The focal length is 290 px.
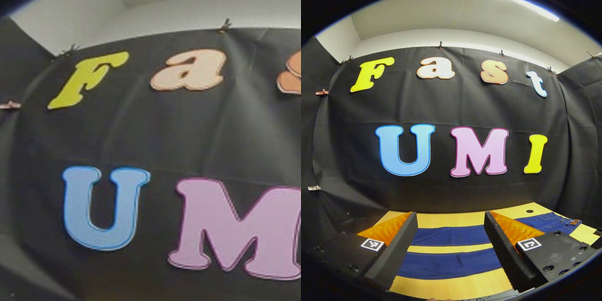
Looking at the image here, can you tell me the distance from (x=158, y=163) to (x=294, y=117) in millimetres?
408

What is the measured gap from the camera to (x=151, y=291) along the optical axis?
788 millimetres

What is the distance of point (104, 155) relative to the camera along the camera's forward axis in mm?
927

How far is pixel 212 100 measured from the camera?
819mm

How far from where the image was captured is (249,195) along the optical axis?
0.67 metres

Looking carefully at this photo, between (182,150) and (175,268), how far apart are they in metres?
0.38

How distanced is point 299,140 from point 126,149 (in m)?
0.53

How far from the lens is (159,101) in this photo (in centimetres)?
92.8

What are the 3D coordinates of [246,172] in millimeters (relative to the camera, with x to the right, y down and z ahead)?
(254, 68, 691)

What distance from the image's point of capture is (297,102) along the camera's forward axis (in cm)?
67.7

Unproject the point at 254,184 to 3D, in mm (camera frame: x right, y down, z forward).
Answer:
(270, 101, 672)

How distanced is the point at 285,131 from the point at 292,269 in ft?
1.34

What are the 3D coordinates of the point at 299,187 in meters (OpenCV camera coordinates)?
(0.367, 0.101, 0.610)

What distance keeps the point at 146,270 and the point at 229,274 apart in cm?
27.3

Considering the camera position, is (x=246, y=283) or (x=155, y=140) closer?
(x=246, y=283)

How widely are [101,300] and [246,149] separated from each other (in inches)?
29.69

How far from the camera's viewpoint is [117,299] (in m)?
0.86

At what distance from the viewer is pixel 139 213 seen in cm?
84.7

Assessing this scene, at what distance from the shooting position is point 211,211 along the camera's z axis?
2.350 ft

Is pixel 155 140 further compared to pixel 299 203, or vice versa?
pixel 155 140
